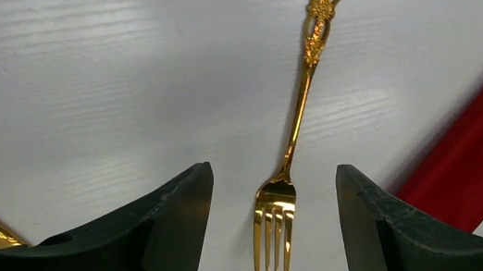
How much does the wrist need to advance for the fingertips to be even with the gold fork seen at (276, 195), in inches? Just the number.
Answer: 1.2
